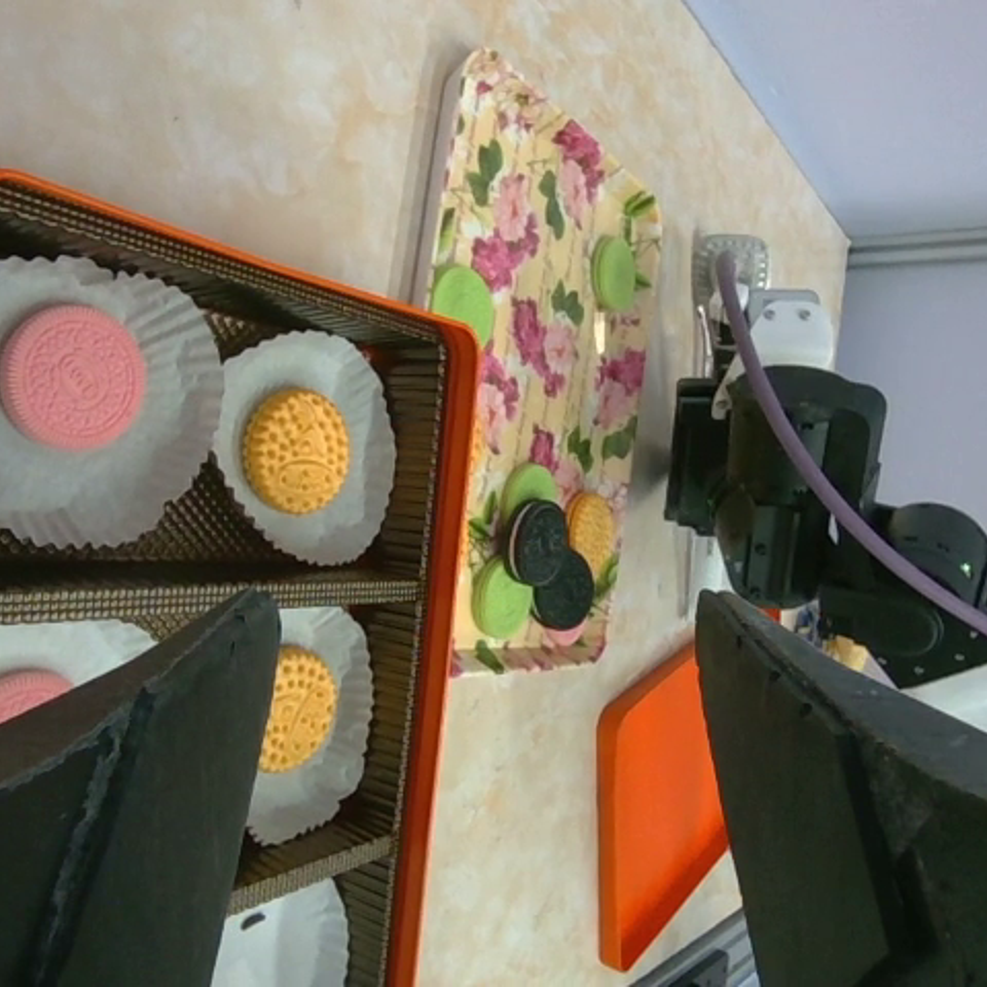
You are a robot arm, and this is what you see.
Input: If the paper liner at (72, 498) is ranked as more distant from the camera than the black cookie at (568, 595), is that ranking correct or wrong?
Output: wrong
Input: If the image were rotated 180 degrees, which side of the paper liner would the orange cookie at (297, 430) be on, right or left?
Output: left
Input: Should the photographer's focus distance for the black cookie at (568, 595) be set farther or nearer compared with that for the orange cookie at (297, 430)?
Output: farther
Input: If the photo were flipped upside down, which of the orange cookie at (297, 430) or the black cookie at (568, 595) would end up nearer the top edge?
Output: the black cookie
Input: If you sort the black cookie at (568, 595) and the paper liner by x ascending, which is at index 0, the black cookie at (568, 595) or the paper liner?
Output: the paper liner
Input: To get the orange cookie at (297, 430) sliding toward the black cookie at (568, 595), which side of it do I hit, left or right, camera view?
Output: left
